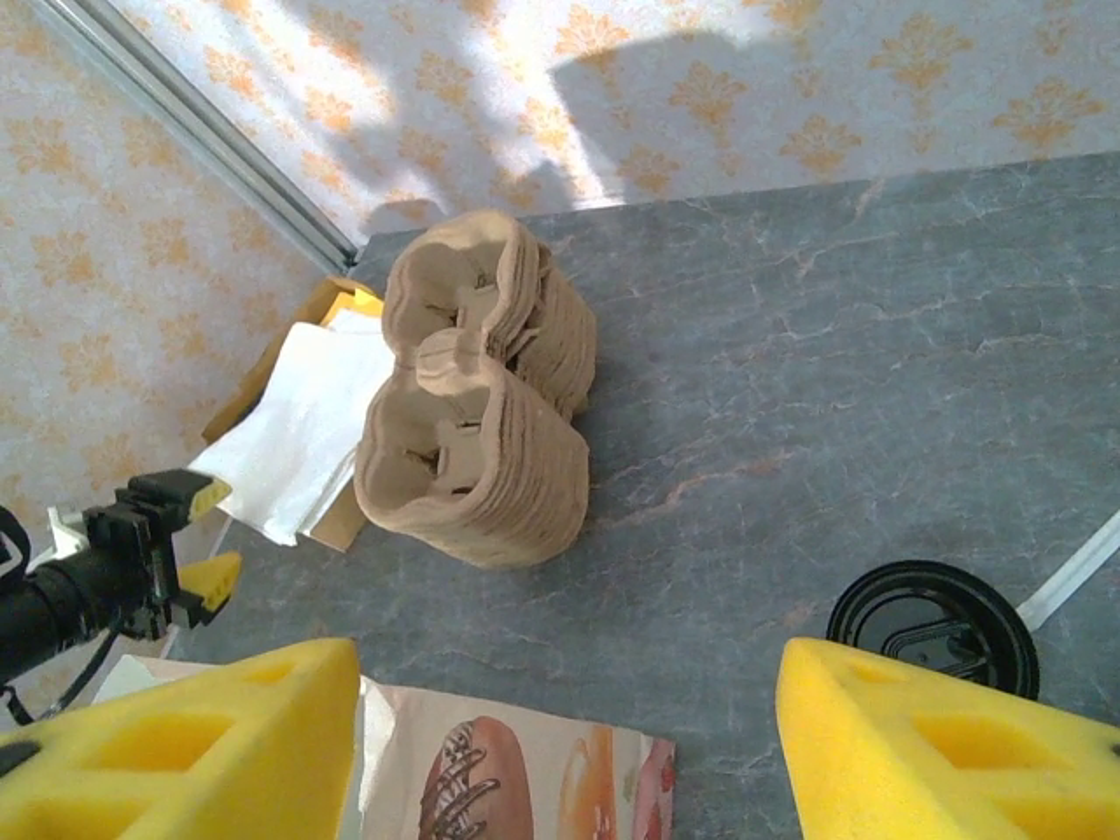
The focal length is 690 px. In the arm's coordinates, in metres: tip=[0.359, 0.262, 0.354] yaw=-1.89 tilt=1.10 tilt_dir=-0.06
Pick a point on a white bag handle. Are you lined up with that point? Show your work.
White bag handle: pixel (1071, 564)
Spot straight below the gripper: (866, 808)
Error right in the image ≈ 0.126 m
Error up in the image ≈ 0.106 m
Image right, in the arm's axes = (cos(yaw), sin(yaw)) = (cos(-1.89), sin(-1.89)) = (-0.314, -0.949)
Image up, in the arm's axes = (-sin(yaw), cos(yaw)) = (0.949, -0.314)
Move = error right * image right + error up * image up = 0.126 * (-0.314, -0.949) + 0.106 * (0.949, -0.314) = (0.061, -0.153) m
New position = tip + move = (0.359, 0.262) + (0.061, -0.153) = (0.420, 0.109) m
Length of the move = sqrt(0.061^2 + (-0.153)^2) = 0.165 m
Lined up (within 0.02 m)? 0.165 >= 0.02, so no
